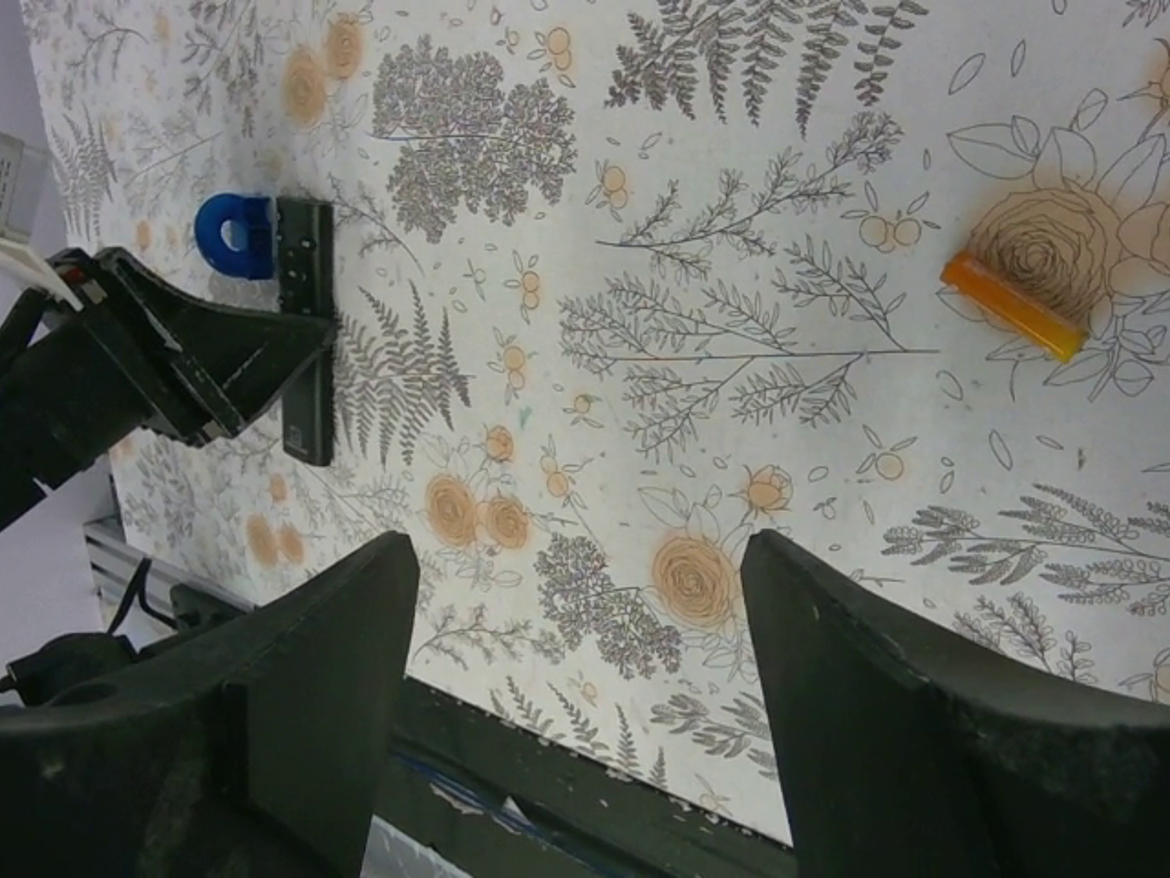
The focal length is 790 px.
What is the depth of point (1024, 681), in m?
0.077
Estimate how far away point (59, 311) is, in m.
0.356
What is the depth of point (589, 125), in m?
0.310
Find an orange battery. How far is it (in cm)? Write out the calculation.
Pixel: (982, 284)
Edge pixels: (948, 261), (1078, 351)
Size in the image = sqrt((1078 - 948)**2 + (351 - 261)**2) = 158 px
Actual size ~ 4.3 cm
Depth = focal length * actual size / size in the image = 790 * 4.3 / 158 = 21.5 cm
